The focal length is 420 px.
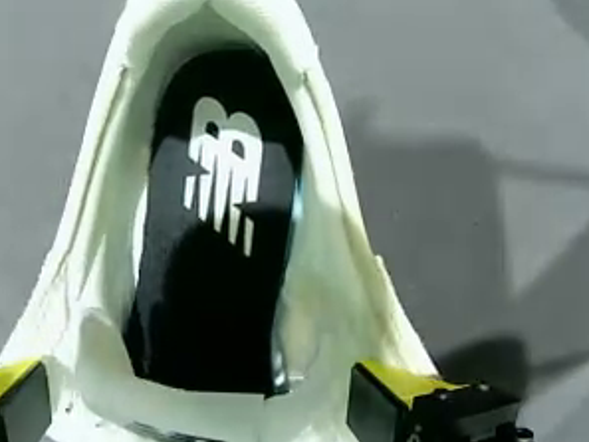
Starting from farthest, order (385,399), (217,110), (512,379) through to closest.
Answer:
(512,379), (217,110), (385,399)

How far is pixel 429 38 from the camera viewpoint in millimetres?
224

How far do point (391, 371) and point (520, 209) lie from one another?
0.596 feet

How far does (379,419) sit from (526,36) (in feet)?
0.874

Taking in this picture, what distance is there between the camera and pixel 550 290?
0.241 metres

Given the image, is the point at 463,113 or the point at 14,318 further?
the point at 463,113

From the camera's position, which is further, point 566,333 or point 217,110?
point 566,333

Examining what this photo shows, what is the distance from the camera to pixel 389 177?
0.219 metres

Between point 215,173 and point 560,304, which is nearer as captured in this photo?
point 215,173

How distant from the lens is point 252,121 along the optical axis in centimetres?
16.4

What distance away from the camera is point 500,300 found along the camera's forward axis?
9.18 inches

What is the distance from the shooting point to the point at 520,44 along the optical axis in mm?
237

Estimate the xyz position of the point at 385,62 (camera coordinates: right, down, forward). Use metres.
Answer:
(0.053, -0.087, 0.219)

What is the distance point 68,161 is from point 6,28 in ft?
0.310

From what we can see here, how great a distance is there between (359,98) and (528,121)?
120 mm

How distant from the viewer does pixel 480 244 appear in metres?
0.230

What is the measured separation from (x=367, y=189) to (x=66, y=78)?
16.9 cm

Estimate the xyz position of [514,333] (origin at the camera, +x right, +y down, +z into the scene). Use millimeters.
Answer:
(144, 71, 236)

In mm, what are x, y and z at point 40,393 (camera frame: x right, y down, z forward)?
(-66, 47, 91)

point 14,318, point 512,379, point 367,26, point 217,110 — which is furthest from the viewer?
point 512,379

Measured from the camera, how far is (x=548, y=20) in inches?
9.59

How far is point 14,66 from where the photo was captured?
0.599 ft

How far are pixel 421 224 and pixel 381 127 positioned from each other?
2.20 inches
